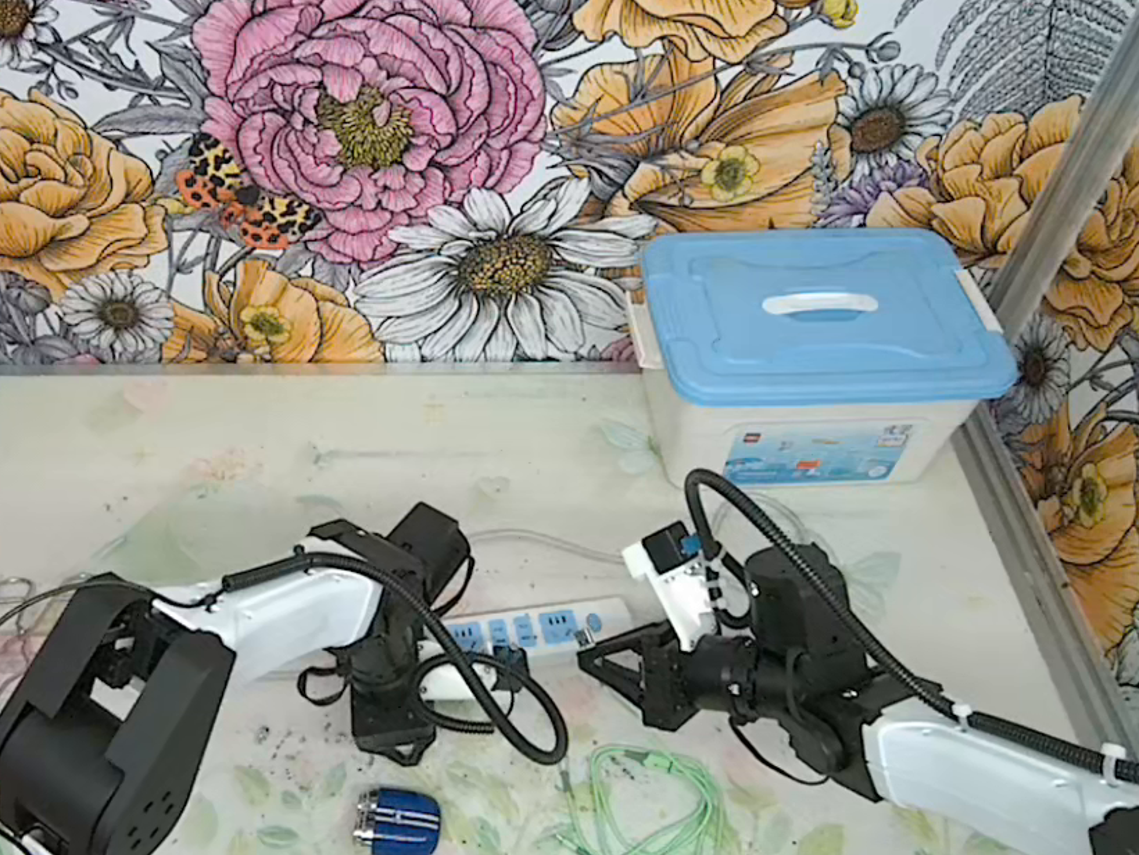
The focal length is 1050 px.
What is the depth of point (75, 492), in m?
1.127
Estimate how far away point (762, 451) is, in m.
1.064
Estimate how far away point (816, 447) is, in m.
1.063
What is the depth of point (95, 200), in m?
1.105
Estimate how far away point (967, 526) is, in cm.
110.8
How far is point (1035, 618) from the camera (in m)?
1.045
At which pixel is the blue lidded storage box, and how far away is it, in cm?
(767, 357), 101.6 cm
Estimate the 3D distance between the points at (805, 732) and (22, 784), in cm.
47.6
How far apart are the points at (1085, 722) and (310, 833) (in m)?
0.718
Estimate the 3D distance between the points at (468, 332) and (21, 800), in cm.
82.1
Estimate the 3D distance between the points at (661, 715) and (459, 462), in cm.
43.4
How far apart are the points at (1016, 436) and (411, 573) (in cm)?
83.9
